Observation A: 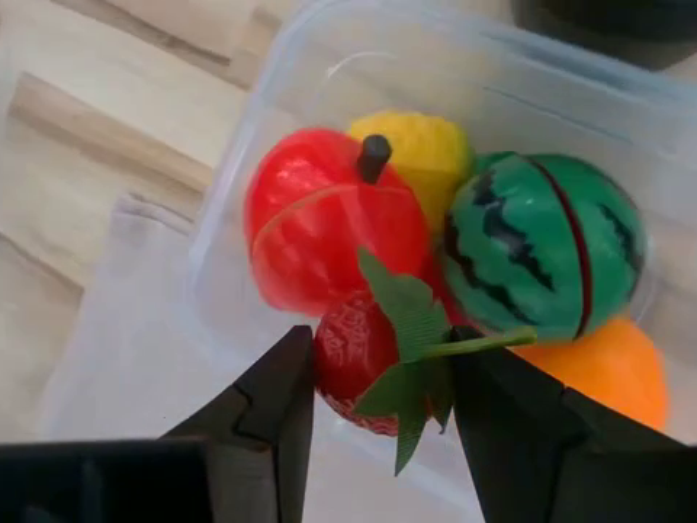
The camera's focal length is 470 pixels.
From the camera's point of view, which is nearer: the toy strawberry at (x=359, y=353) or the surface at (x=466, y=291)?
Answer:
the toy strawberry at (x=359, y=353)
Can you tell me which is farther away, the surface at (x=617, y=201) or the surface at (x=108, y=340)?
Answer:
the surface at (x=108, y=340)
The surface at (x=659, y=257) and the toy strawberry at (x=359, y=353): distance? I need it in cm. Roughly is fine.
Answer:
~16 cm
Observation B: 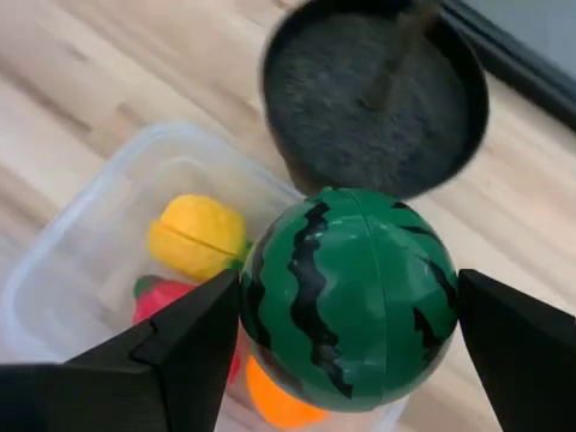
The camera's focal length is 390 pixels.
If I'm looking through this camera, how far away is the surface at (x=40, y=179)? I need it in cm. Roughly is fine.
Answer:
~27 cm
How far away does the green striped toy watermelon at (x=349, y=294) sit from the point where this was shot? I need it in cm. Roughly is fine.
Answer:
~9 cm
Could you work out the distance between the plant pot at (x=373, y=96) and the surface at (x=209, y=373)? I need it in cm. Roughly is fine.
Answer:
~17 cm
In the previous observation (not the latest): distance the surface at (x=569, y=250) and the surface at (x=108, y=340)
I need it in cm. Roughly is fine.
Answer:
~24 cm
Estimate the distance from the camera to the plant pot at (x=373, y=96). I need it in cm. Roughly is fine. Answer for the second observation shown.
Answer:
~21 cm
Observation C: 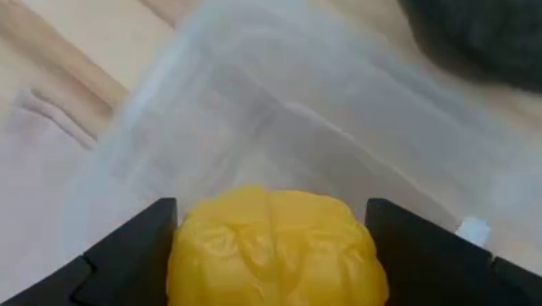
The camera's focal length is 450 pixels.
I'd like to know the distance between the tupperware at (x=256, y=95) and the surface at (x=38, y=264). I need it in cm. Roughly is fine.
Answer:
~16 cm
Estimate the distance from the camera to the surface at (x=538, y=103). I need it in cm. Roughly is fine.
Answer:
~21 cm
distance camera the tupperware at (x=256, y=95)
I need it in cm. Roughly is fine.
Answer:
~23 cm
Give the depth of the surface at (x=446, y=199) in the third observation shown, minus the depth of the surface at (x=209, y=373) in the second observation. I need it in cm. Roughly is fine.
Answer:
14 cm
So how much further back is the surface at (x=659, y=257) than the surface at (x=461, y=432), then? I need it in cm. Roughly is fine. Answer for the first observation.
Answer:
~9 cm
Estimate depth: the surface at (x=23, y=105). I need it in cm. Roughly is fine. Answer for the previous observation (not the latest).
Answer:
~29 cm
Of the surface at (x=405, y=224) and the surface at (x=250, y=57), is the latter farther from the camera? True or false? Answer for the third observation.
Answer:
true
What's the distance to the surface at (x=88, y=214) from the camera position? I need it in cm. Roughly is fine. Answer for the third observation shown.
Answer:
~25 cm
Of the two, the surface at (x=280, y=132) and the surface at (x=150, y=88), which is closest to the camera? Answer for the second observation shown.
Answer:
the surface at (x=280, y=132)
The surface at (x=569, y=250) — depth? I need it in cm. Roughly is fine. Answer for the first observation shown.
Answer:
~13 cm
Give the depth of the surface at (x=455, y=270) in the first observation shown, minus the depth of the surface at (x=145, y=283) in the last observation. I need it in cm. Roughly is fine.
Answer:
7 cm
